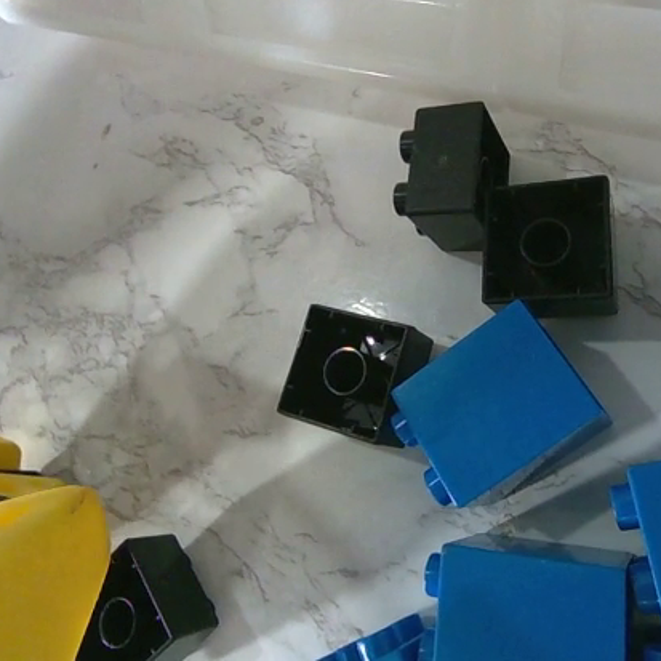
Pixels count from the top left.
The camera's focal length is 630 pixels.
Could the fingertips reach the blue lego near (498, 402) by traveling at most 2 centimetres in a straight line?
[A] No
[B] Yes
A
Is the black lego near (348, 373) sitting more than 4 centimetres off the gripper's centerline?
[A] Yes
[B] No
B
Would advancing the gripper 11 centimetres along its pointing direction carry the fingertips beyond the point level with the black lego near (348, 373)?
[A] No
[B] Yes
B
